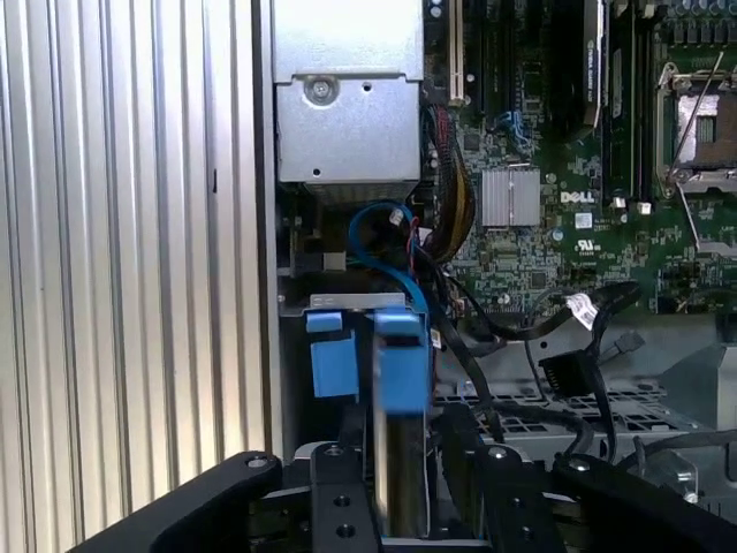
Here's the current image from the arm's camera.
The green motherboard at pixel 541,255 and the surface at 82,446: distance?
Answer:
About 15.8 inches.
I'd like to know the distance between the surface at 238,492 and the surface at 314,68.
Answer:
About 6.7 inches.
Say the depth of the green motherboard at pixel 541,255.
Answer:
About 13.7 inches.
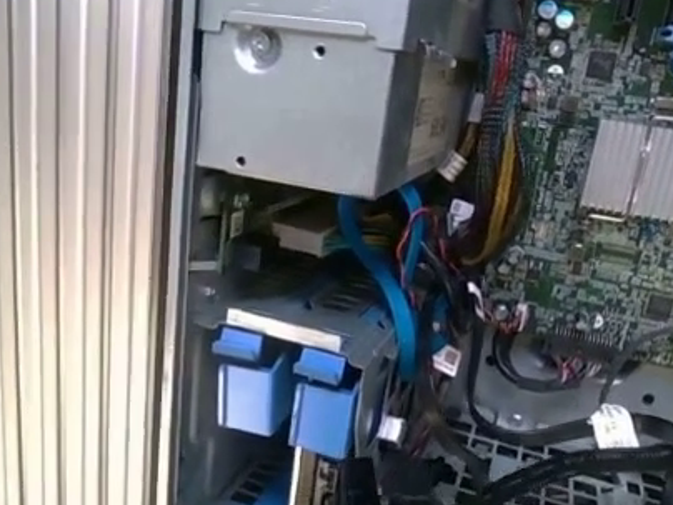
The disk at pixel 257,390 and the surface at 270,372: distance?
Answer:
About 0.4 inches.
I'd like to know the distance between the surface at 230,304 and the surface at 49,30.
Answer:
About 11.1 inches.
Say the depth of the disk at pixel 257,390.
Answer:
About 9.5 inches.
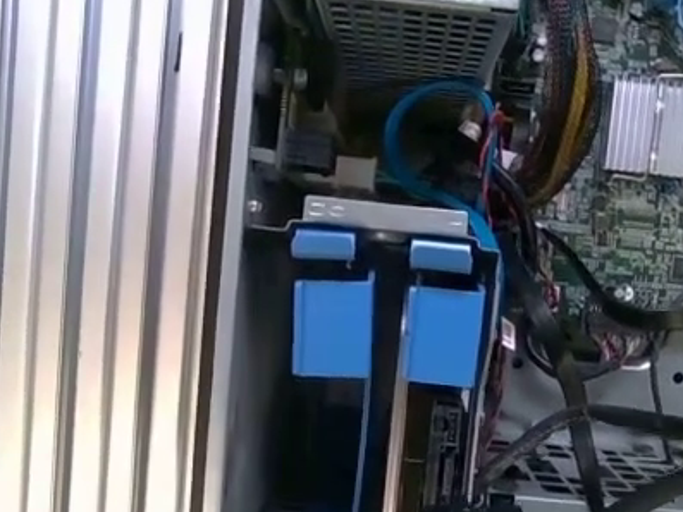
The surface at 341,31 and the surface at 472,146: distance?
Answer:
About 2.5 inches.
I'd like to know the distance between the surface at 81,23 and the surface at 338,100.
Answer:
About 7.3 inches.
Say the depth of the surface at 472,146.
Answer:
About 9.4 inches.
